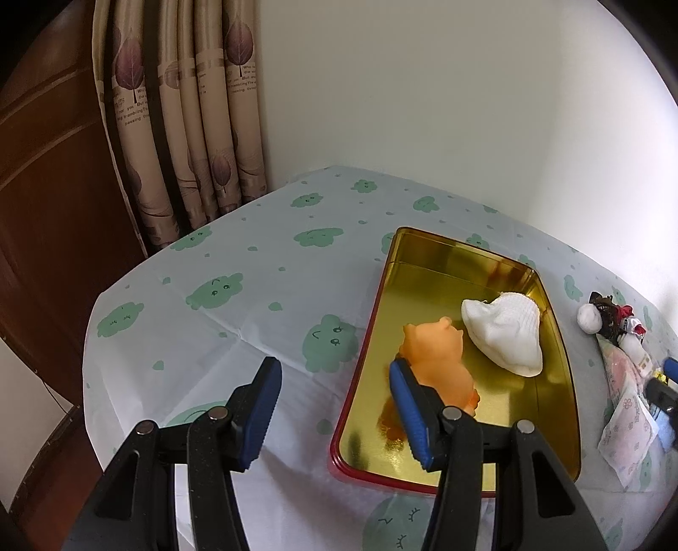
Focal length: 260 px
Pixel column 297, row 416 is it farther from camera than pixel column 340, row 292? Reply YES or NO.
NO

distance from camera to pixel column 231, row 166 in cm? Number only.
61.6

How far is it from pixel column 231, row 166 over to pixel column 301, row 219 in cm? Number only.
41.0

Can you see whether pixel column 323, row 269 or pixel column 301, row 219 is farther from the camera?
pixel column 301, row 219

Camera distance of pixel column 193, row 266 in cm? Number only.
27.9

